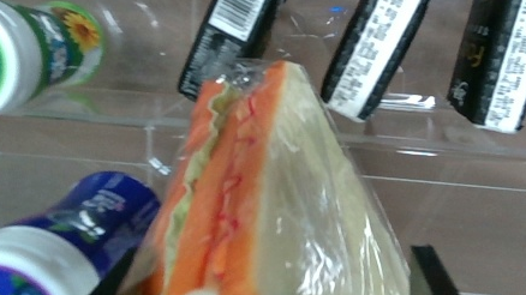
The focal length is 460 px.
If you sort the sandwich and the blue-capped jar by negative x ascending, which is at index 0, the sandwich or the blue-capped jar?
A) the sandwich B) the blue-capped jar
Answer: A
If a line-scan sensor read this frame column by column starting from the right edge, which would it capture first, the sandwich or the blue-capped jar?
A) the sandwich B) the blue-capped jar
Answer: A
Which side of the photo, top or bottom, should a crop start from so that the sandwich disappears before the blue-capped jar?
A) bottom B) top
Answer: B
